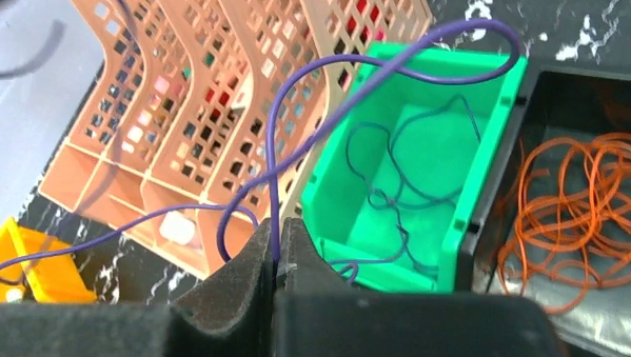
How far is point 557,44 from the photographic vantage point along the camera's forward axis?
38.3cm

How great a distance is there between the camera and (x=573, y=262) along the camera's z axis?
31.2cm

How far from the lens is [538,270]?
319 mm

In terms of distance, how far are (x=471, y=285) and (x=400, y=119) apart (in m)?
0.181

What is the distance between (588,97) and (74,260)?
0.571 meters

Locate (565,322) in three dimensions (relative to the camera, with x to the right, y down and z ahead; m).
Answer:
(0.165, 0.095, 0.304)

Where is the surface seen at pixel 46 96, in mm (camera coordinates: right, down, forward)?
(-421, -129, 698)

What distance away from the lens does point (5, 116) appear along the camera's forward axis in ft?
2.163

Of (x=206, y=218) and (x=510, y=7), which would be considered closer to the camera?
(x=206, y=218)

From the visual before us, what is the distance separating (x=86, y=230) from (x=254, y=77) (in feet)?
1.116

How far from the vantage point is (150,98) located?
19.69 inches

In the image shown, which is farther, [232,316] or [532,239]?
[532,239]

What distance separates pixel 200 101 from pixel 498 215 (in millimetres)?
296

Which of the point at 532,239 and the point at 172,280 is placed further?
the point at 172,280

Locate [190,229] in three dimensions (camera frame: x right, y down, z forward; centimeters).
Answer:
(-11.1, 4.5, 40.3)

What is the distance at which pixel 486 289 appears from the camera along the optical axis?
321mm

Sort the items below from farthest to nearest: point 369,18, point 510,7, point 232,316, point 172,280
point 172,280, point 510,7, point 369,18, point 232,316

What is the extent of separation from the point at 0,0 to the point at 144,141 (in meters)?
0.377

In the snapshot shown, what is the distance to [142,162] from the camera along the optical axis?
0.502m

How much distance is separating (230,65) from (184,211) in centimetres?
15.6

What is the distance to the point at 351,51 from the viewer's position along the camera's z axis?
355 millimetres

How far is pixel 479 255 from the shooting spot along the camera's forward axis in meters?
0.284

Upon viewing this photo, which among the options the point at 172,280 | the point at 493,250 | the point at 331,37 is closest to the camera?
the point at 493,250
